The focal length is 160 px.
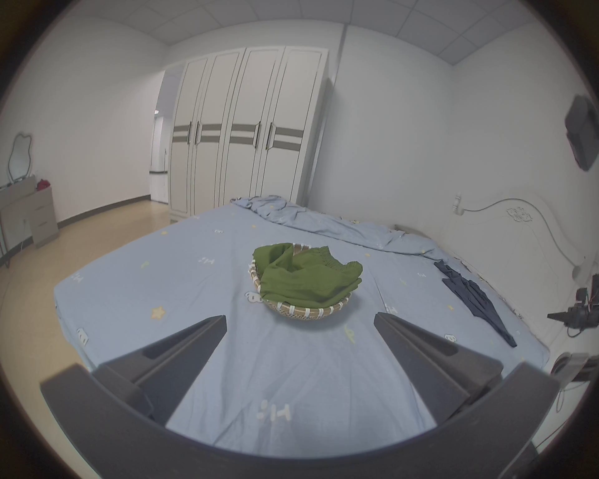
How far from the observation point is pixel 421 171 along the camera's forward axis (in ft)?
5.16

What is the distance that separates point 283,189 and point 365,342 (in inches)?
52.79

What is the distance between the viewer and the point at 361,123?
151.4cm

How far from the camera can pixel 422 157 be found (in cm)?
151.5

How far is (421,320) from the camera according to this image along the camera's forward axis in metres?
0.40

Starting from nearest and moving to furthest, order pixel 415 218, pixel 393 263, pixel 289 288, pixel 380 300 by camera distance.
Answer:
pixel 289 288
pixel 380 300
pixel 393 263
pixel 415 218

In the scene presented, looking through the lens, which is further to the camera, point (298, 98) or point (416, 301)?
point (298, 98)

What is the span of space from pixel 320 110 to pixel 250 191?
1138mm

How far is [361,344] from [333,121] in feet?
6.62

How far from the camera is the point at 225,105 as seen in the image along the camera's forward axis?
1.18 metres

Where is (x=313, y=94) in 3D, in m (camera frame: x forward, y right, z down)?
(1.073, 0.117, -1.226)

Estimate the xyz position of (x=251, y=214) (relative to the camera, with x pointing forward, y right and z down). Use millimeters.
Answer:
(1035, -318, -168)

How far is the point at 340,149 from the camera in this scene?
166.1 cm

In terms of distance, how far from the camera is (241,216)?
3.153 feet

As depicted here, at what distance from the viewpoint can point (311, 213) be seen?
3.657 feet

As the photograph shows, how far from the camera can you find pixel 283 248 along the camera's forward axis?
40.5cm

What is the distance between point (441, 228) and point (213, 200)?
2.45m

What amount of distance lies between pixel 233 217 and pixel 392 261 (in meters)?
0.93

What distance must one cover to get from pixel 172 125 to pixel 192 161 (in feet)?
1.89

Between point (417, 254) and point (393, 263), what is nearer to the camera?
point (393, 263)

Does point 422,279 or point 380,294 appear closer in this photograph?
point 380,294

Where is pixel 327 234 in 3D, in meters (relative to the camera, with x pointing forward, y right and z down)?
(0.935, 0.161, -0.033)

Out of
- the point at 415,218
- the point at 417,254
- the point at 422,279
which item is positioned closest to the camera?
the point at 422,279
